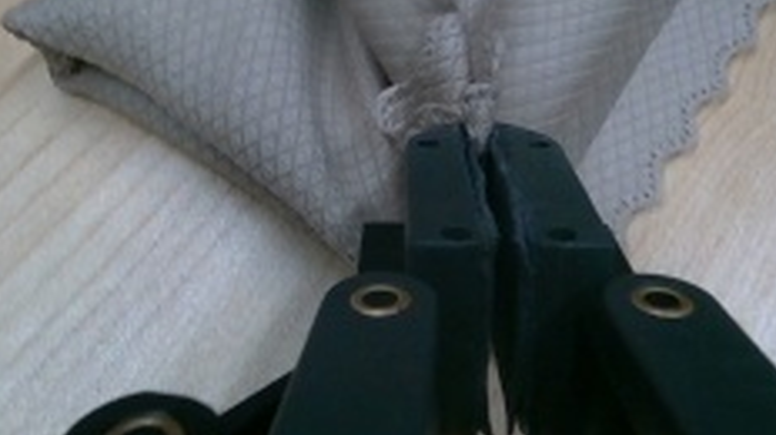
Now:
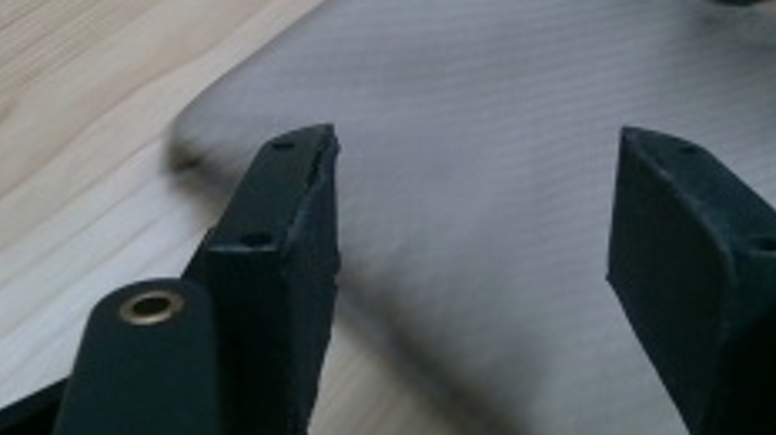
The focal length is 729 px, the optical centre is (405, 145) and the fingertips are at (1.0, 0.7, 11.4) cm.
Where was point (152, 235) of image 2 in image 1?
[55, 148]
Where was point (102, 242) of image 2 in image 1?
[3, 163]
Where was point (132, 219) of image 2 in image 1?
[32, 134]
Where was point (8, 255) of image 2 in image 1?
out of view
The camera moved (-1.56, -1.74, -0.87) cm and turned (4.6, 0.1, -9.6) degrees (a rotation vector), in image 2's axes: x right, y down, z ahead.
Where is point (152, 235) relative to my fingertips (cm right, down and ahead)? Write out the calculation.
Match in image 1: (55, 148)
Lens distortion: small
Without the rotation = (55, 148) rotated by (-4.6, -0.1, 9.6) degrees = (53, 148)
Disparity in x = 53 - 152 = -99 px
Pixels from centre = 53 - 405 = -352 px
Depth = (focal length * move right - pixels from centre * move ahead) / disparity = (729 * (-1.56) - (-352) * (-0.87)) / (-99) = (-1137.24 - 306.24) / (-99) = -1443.48 / (-99) = 14.6 cm
Right of the camera = (x - centre x) * depth / focal length = (152 - 405) * 14.6 / 729 = -5.1 cm
Down from the camera = (y - centre y) * depth / focal length = (235 - 145) * 14.6 / 729 = 1.8 cm
From the fingertips = (right, down, depth) - fingertips = (-5.1, 1.8, 14.6) - (1.0, 0.7, 11.4) = (-6.1, 1.1, 3.2) cm
Would closing now pinch that exact spot? no
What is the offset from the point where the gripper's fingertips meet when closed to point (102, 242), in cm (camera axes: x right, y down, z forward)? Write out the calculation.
Match in image 1: (3, 163)
Lens distortion: small
Without the rotation = (3, 163) rotated by (-4.6, -0.1, 9.6) degrees = (-2, 154)
Disparity in x = -2 - 102 = -104 px
Pixels from centre = -2 - 405 = -407 px
Depth = (focal length * move right - pixels from centre * move ahead) / disparity = (729 * (-1.56) - (-407) * (-0.87)) / (-104) = (-1137.24 - 354.09) / (-104) = -1491.33 / (-104) = 14.3 cm
Right of the camera = (x - centre x) * depth / focal length = (102 - 405) * 14.3 / 729 = -5.9 cm
Down from the camera = (y - centre y) * depth / focal length = (242 - 145) * 14.3 / 729 = 1.9 cm
From the fingertips = (right, down, depth) - fingertips = (-5.9, 1.9, 14.3) - (1.0, 0.7, 11.4) = (-6.9, 1.2, 2.9) cm
Would closing now pinch that exact spot? no
